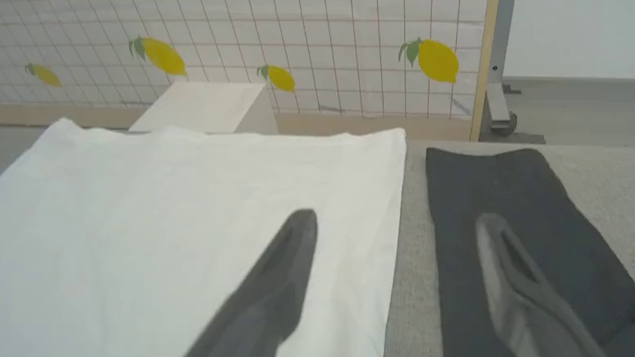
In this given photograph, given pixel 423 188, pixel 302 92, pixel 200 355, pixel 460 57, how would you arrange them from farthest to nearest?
1. pixel 302 92
2. pixel 460 57
3. pixel 423 188
4. pixel 200 355

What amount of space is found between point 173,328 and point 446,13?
684mm

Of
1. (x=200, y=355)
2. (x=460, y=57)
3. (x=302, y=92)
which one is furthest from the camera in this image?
(x=302, y=92)

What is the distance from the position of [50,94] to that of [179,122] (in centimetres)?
49.1

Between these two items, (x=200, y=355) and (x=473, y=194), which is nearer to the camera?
(x=200, y=355)

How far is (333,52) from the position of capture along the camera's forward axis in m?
0.83

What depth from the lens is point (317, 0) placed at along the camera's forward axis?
0.77m

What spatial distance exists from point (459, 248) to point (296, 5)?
2.179 feet

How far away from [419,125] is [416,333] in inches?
28.61

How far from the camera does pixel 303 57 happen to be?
33.74 inches

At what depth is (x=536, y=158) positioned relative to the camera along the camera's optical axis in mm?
309

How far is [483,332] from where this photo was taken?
20.4cm

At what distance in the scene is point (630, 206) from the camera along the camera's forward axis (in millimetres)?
258

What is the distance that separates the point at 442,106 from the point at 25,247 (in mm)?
736

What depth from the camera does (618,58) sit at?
823 millimetres

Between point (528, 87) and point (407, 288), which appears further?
point (528, 87)

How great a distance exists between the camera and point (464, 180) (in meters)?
0.30

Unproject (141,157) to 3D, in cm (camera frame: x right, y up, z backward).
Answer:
(-15.5, 1.8, -39.0)

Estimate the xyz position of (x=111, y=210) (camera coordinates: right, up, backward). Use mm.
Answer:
(-155, -25, -334)

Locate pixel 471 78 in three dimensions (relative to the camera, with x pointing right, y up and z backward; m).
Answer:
(0.309, 0.201, -0.778)

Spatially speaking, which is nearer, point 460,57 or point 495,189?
point 495,189

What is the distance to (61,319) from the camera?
26.1cm

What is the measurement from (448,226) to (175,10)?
2.606 ft
